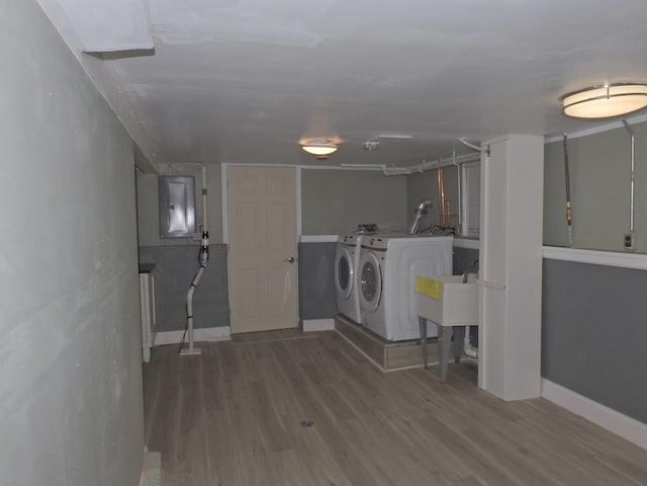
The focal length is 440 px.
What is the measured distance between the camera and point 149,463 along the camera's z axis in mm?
2486

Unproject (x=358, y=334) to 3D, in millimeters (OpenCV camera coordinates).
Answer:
(365, 956, 4648)

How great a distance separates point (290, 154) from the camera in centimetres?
437

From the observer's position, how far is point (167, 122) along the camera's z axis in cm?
281

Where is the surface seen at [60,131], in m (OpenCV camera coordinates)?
(-0.63, -0.27, 1.07)

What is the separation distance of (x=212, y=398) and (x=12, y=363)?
2.94 m

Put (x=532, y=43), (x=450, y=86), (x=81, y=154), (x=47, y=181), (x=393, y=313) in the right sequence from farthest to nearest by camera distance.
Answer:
(x=393, y=313) > (x=450, y=86) > (x=532, y=43) > (x=81, y=154) > (x=47, y=181)

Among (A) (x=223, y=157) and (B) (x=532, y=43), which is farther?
(A) (x=223, y=157)

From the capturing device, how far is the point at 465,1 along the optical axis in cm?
128

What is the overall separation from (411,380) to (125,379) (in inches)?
100

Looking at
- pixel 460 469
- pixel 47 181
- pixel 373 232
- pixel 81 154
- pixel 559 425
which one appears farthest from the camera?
pixel 373 232

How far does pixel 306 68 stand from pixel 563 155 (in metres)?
2.46

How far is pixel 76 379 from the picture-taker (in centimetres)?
117

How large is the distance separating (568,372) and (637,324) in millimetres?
678

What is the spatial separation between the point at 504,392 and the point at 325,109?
8.08 feet

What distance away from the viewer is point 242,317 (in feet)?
17.4

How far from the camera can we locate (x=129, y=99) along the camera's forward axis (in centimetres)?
223

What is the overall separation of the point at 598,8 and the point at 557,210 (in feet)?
7.86

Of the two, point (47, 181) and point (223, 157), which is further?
point (223, 157)

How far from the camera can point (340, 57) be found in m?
1.70

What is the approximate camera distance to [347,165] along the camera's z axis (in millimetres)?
5281

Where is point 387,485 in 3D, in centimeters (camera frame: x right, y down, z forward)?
(34, 128, 235)
